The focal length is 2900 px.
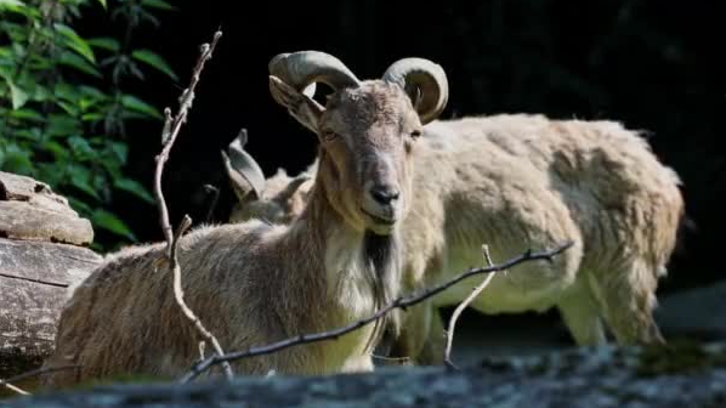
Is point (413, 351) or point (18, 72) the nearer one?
point (18, 72)

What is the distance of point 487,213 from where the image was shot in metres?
19.2

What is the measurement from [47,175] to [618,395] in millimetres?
10374

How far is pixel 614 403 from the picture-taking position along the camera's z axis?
5.55 meters

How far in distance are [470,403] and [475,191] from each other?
1352cm

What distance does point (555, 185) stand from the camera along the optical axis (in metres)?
20.1

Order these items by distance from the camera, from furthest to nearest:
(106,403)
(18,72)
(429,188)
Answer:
(429,188)
(18,72)
(106,403)

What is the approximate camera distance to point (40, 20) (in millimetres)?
16001

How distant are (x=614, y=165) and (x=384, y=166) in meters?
9.05

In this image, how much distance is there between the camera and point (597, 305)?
822 inches

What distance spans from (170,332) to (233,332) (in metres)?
0.41

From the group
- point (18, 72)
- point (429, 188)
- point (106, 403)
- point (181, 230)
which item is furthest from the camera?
point (429, 188)

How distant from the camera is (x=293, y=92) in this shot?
12.9 meters

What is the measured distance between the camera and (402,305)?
8531 millimetres

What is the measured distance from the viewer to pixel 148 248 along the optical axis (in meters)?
13.0

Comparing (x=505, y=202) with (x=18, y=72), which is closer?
(x=18, y=72)

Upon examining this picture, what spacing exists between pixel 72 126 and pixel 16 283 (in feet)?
13.5

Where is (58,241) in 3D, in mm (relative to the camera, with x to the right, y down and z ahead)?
(-1349, 164, 12868)

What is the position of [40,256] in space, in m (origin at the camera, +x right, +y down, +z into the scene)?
(-1.39, 0.23, 12.51)

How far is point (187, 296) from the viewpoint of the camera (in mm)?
11852

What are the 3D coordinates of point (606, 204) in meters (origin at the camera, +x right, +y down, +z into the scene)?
(1.71, 0.00, 20.36)

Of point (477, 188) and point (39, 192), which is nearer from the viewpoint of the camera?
point (39, 192)

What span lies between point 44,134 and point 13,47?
0.57 meters
